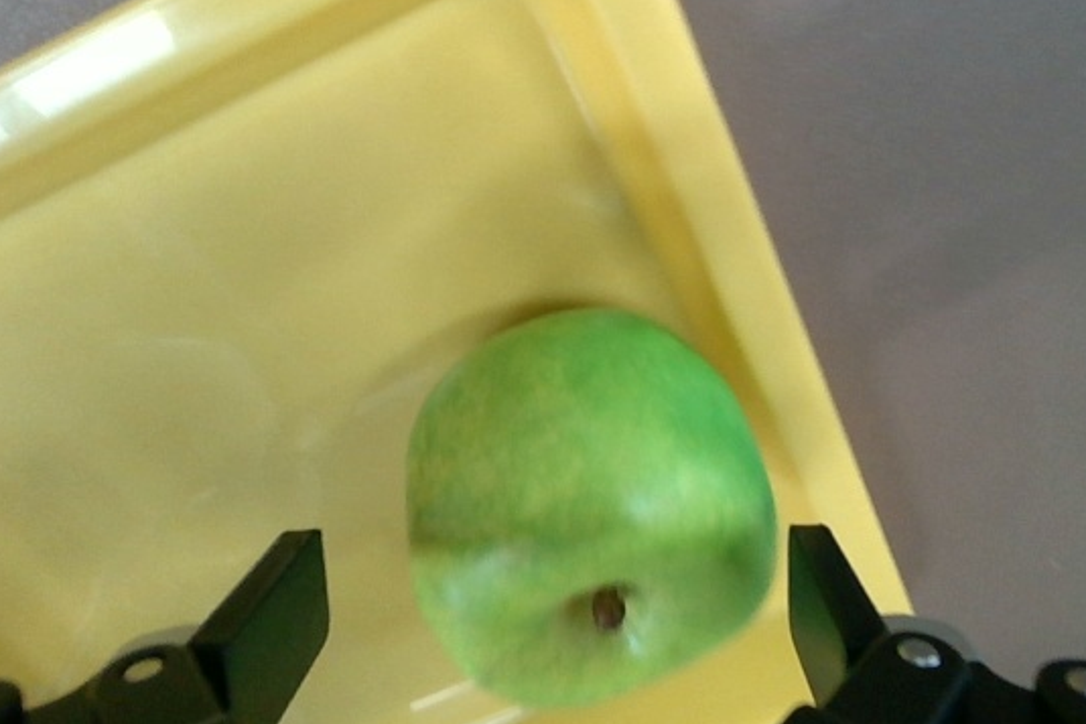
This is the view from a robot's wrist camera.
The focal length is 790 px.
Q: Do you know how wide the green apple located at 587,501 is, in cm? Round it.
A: About 7cm across.
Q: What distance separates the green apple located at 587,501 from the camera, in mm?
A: Close to 145mm.
